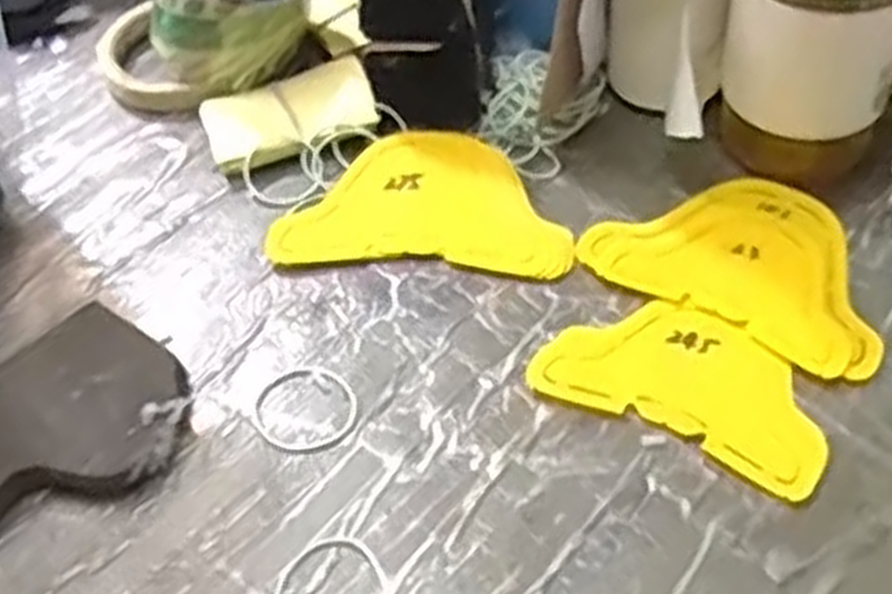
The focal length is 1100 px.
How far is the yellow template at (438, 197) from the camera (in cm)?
57.6
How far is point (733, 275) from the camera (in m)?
0.53
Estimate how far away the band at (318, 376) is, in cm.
50.0
